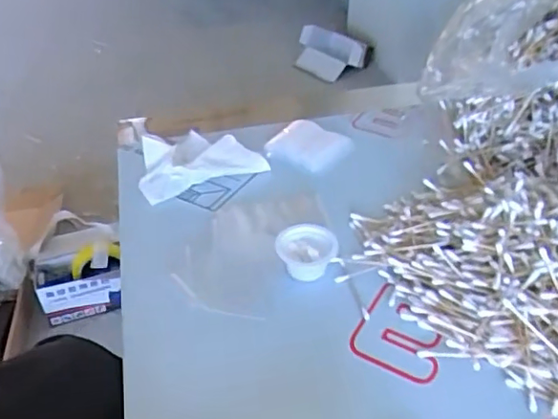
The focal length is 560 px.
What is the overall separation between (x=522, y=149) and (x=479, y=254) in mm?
151

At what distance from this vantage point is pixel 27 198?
1.29 metres

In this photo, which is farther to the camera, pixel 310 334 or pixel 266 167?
pixel 266 167

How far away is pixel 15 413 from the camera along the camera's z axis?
38.0 centimetres

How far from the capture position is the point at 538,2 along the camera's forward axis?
555mm

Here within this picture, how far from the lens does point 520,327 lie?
0.42 meters

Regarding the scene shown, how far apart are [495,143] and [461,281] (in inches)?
7.57

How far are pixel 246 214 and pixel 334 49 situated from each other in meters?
1.36

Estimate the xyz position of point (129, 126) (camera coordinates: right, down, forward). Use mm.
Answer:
(-196, -108, 731)

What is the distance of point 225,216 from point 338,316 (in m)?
0.17

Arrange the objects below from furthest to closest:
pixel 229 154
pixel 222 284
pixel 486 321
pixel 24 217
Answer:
pixel 24 217
pixel 229 154
pixel 222 284
pixel 486 321

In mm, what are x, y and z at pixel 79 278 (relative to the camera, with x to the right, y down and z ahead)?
(-359, 125, 1005)

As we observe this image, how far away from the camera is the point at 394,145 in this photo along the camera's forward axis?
0.65 m

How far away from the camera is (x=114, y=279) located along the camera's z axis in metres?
1.03

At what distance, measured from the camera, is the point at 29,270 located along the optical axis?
39.96 inches

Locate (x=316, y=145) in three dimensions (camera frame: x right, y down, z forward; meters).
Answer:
(0.044, -0.073, 0.643)

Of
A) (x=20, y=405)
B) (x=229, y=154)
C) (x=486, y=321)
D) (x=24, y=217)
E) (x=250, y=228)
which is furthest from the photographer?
(x=24, y=217)

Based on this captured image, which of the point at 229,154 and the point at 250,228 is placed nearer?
the point at 250,228

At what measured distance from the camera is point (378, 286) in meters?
0.48

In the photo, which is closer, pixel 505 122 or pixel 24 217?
pixel 505 122

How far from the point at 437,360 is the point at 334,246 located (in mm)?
129

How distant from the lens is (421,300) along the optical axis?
457 mm

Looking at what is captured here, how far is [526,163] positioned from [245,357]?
0.34 meters
